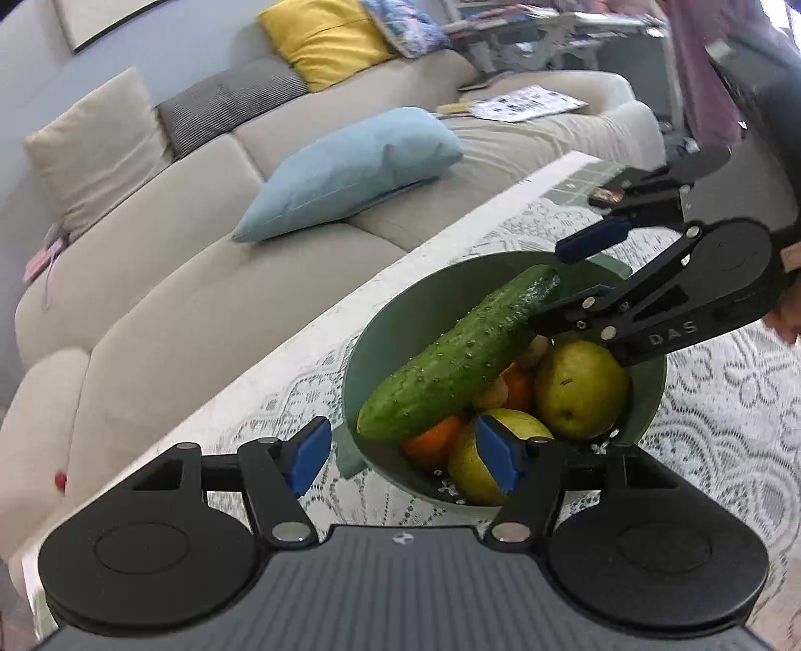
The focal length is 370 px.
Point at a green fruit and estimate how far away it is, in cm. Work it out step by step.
Pixel: (435, 385)
Endpoints: (442, 335), (485, 388)
Apparent size = √((485 − 442)² + (388 − 335)²) = 68 px
True size ≈ 3.7 cm
Depth = focal length × true size ÷ apparent size = 370 × 3.7 ÷ 68 = 20.1 cm
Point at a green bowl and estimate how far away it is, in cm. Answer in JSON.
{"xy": [426, 310], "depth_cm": 28.8}
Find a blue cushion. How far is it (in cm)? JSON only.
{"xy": [354, 168], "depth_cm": 60.1}
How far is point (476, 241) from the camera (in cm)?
46.1
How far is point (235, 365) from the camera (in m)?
0.446
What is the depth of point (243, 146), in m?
0.959
